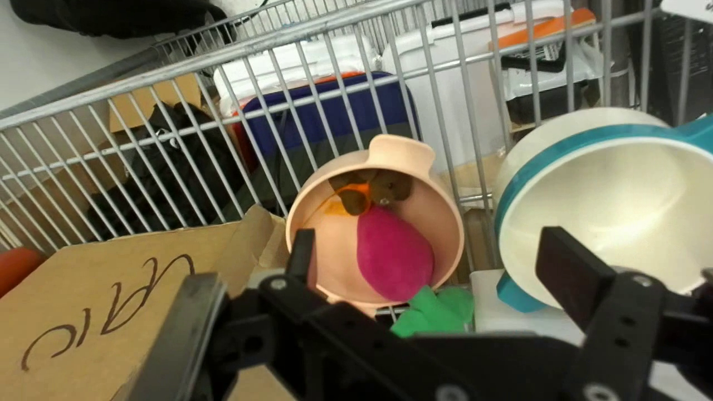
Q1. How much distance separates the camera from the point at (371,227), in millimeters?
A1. 293 millimeters

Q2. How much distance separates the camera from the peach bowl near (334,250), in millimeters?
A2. 312 millimeters

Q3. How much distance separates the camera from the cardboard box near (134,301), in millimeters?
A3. 290 millimeters

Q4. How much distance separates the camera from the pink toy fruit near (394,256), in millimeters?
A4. 288 millimeters

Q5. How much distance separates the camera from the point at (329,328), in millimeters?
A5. 88 millimeters

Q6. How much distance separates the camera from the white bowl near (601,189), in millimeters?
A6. 269 millimeters

